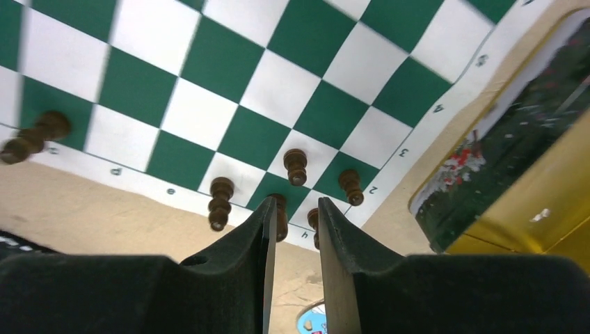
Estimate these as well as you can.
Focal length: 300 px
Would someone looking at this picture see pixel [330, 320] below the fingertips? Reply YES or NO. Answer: YES.
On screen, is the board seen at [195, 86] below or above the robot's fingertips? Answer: Above.
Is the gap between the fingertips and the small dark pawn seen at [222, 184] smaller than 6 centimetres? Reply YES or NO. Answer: NO.
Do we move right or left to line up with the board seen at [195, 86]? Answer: Left.
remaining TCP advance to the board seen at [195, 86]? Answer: 2.6 inches.
